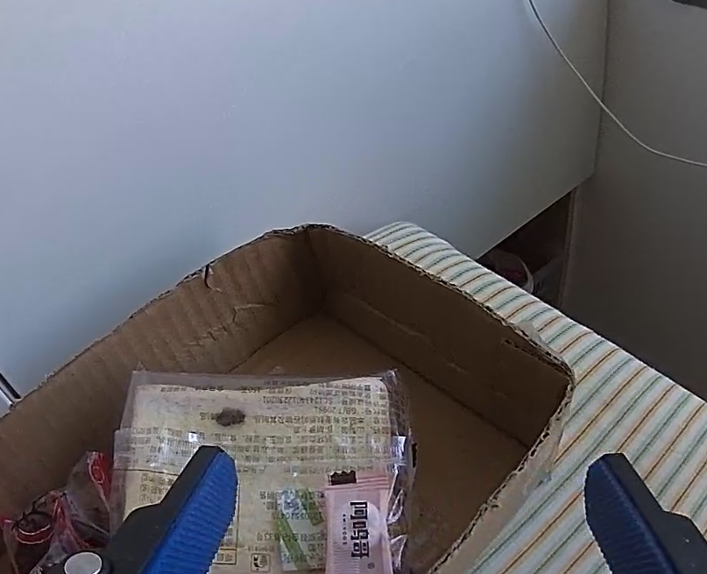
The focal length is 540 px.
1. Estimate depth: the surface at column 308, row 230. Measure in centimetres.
Depth: 27.3 cm.
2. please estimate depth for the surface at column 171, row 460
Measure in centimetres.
18.3 cm or so.
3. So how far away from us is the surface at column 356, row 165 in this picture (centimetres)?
Roughly 37.6 cm.
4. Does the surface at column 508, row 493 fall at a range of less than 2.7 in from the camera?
no
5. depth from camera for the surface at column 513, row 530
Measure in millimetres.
The camera is 199 mm from the surface at column 513, row 530.
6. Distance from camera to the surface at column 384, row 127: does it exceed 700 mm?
no
